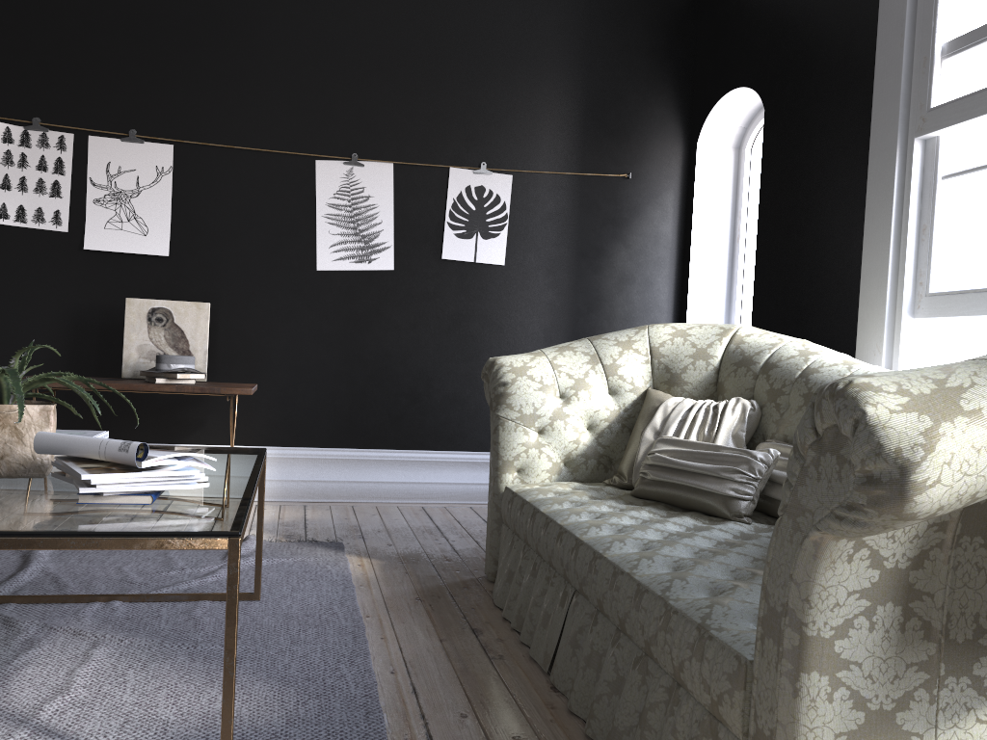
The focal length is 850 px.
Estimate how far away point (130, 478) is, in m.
2.062
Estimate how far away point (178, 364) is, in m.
4.423
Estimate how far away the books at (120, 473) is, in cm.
204.8
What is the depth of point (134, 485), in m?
2.047
